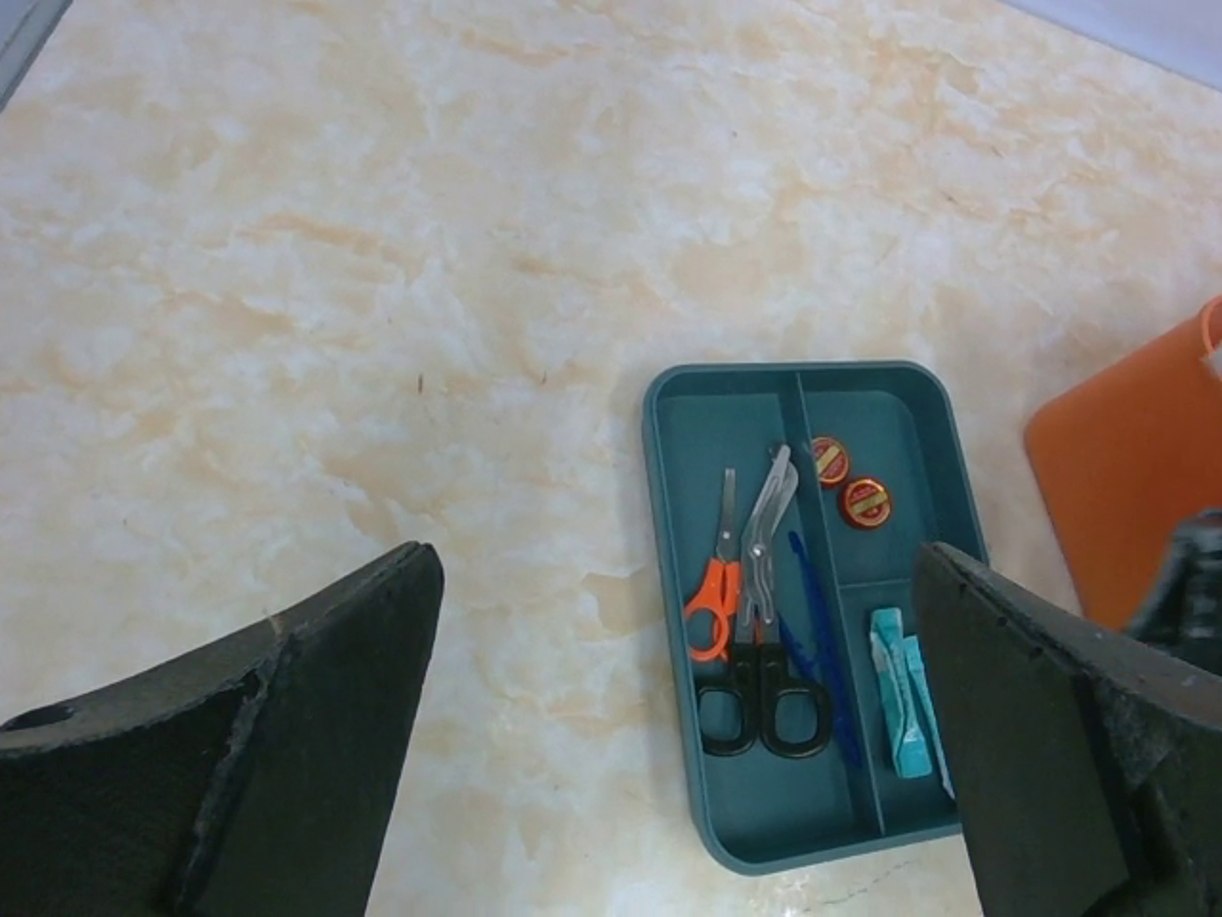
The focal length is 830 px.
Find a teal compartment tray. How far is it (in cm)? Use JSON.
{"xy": [785, 812], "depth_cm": 35.2}
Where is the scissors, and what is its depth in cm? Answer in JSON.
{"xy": [757, 682], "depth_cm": 35.5}
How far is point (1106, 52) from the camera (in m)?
0.570
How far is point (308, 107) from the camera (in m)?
0.403
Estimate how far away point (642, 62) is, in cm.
46.3
